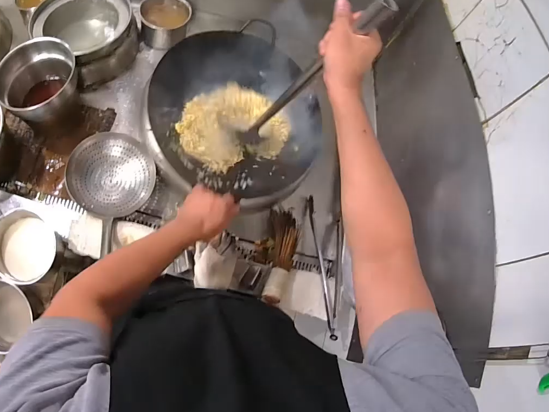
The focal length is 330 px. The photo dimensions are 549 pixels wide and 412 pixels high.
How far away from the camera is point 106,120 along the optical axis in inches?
33.35

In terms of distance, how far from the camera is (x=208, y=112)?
31.29 inches

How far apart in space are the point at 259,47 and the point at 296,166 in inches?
12.67

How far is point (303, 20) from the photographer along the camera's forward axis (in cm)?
78.5

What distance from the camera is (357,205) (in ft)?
1.435

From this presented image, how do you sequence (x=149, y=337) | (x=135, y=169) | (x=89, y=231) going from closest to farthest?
(x=149, y=337), (x=89, y=231), (x=135, y=169)

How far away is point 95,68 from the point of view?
2.641 feet

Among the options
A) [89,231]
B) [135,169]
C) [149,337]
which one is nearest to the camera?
[149,337]

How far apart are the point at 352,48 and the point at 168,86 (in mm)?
428

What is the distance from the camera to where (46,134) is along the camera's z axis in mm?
734

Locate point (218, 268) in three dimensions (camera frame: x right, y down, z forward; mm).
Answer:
(-122, 141, 734)

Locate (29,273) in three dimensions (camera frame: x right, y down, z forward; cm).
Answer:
(-51.8, 16.1, 56.8)

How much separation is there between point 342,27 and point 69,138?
2.549ft

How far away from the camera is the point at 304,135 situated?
0.824 metres

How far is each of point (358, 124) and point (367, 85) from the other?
0.762 m

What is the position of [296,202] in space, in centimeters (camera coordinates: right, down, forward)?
(6.7, -1.0, 98.9)

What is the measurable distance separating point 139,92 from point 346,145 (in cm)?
70.5

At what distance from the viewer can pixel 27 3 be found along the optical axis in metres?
0.735

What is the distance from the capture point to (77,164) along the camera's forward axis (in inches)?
28.52

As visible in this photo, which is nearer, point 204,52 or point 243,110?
point 204,52

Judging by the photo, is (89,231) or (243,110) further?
(243,110)

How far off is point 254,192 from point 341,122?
360 mm

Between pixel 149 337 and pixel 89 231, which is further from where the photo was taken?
pixel 89 231
